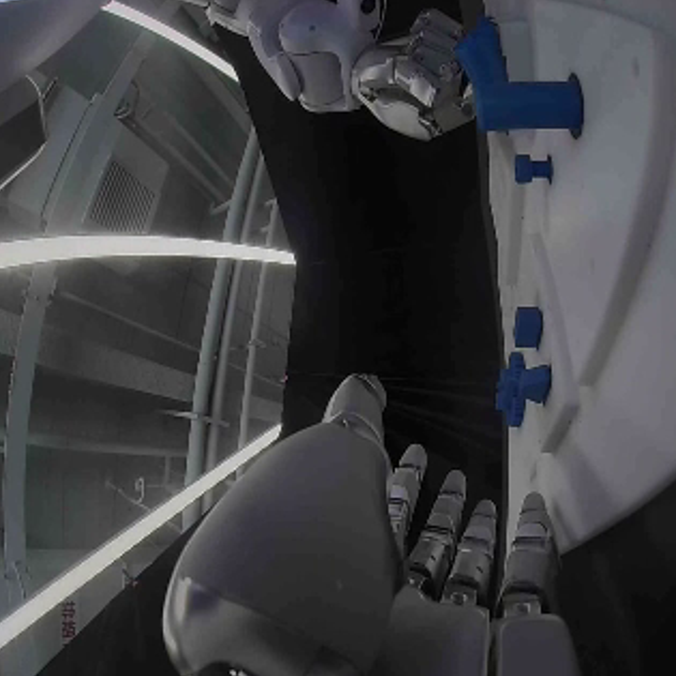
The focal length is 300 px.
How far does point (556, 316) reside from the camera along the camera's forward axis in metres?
0.126

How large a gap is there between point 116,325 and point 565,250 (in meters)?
2.409

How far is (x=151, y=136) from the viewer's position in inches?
79.65

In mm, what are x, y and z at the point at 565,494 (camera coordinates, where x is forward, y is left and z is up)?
(106, -111, -55)

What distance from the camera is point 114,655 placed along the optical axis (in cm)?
47.7

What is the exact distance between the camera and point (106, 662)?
0.450m

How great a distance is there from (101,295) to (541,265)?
2367mm

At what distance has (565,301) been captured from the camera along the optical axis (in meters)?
0.109

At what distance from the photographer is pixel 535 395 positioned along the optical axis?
0.448ft

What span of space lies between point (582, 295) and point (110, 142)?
2.748 metres

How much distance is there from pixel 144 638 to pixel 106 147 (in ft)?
8.304

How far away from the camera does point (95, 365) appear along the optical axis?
1.656 meters

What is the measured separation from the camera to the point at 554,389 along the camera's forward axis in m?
0.119

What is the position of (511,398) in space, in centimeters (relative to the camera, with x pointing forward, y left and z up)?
(22.7, -15.3, -3.7)

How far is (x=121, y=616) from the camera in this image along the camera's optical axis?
1.973 ft

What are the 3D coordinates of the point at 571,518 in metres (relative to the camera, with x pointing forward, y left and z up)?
(0.095, -0.107, -0.059)
